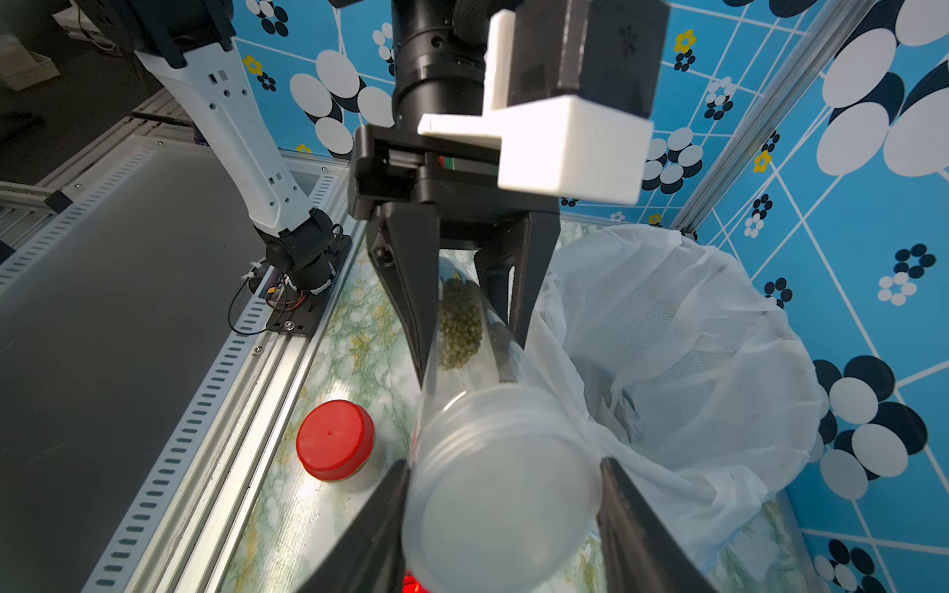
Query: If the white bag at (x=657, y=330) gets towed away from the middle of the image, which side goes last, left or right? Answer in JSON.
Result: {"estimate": "left"}
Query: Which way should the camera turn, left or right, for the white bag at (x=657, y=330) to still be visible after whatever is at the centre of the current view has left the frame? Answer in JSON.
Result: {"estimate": "right"}
